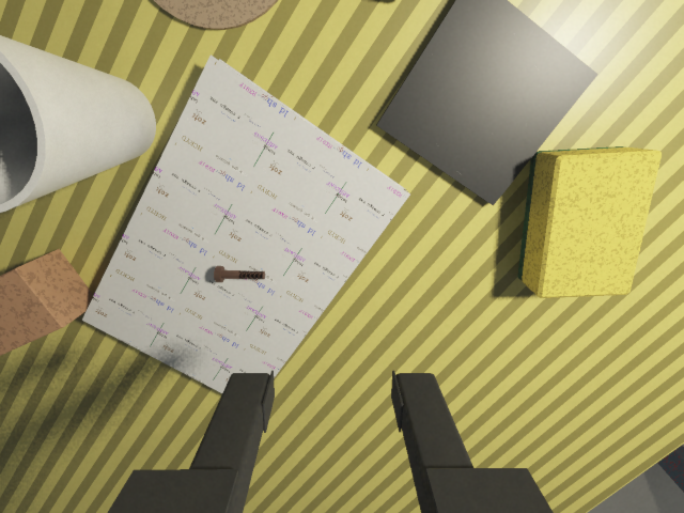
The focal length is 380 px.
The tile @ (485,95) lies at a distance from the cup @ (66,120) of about 22 centimetres.
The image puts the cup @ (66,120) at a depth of 15 centimetres.
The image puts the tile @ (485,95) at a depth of 23 centimetres.
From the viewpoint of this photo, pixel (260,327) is 28 centimetres away.
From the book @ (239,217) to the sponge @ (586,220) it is 21 centimetres.
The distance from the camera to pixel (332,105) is 24 centimetres.
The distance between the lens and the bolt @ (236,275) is 25 centimetres.
